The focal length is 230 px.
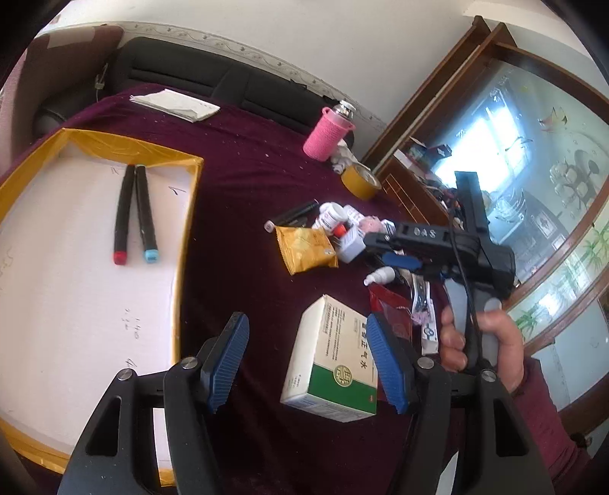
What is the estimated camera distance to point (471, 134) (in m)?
1.19

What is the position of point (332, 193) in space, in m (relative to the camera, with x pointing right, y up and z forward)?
(0.060, 0.144, 0.506)

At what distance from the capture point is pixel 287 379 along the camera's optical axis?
178mm

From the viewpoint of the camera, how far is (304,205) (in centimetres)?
37.1

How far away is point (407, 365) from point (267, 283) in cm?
18.6

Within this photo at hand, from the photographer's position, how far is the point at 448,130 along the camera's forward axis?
1.30m

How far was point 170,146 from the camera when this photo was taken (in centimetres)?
30.0

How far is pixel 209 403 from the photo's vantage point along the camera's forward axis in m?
0.06

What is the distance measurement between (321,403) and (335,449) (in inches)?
2.30

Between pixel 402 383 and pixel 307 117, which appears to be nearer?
pixel 402 383

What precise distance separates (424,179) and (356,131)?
797 mm

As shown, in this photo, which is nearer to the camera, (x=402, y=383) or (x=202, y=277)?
(x=402, y=383)

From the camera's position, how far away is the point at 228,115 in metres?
0.51

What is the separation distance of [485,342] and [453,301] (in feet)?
0.18

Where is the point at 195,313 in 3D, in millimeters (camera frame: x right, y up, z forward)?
(-91, -46, 176)

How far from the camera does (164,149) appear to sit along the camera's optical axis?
0.736ft

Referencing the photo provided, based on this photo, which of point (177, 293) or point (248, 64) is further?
point (248, 64)
